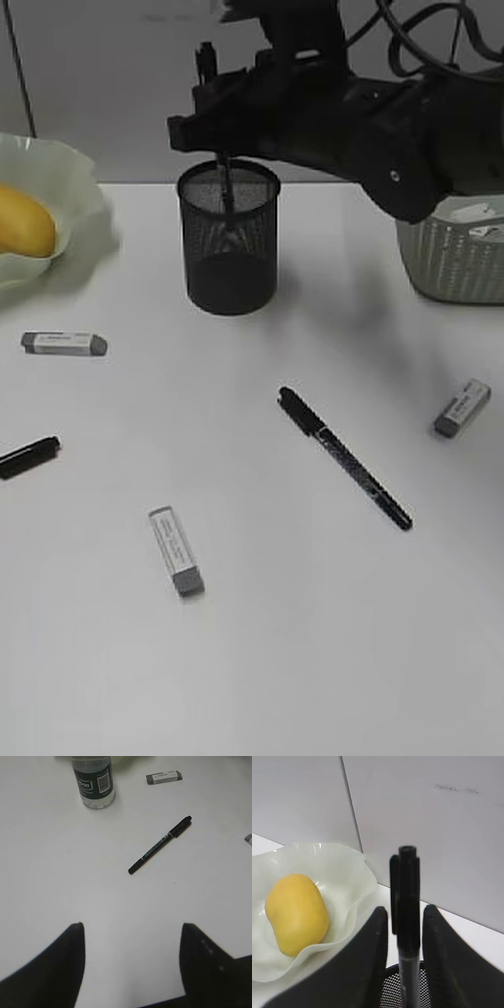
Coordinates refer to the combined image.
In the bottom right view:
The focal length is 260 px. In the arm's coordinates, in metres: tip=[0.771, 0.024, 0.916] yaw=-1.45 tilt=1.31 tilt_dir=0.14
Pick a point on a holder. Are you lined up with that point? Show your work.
Holder: pixel (393, 987)
Going straight down, the gripper lands at: (406, 926)
Gap right in the image ≈ -0.019 m
Gap up in the image ≈ 0.023 m (measured in the arm's xy plane; from this camera angle, the point appears below the landing spot)
Image right, in the arm's axes = (cos(yaw), sin(yaw)) = (cos(-1.45), sin(-1.45)) = (0.121, -0.993)
Image up, in the arm's axes = (-sin(yaw), cos(yaw)) = (0.993, 0.121)
Move = gap right * image right + gap up * image up = -0.019 * (0.121, -0.993) + 0.023 * (0.993, 0.121) = (0.021, 0.022) m
Goal = tip + move = (0.771, 0.024) + (0.021, 0.022) = (0.792, 0.046) m
Length of the move = sqrt(0.021^2 + 0.022^2) = 0.030 m
Lined up (within 0.02 m)? 0.030 >= 0.02, so no
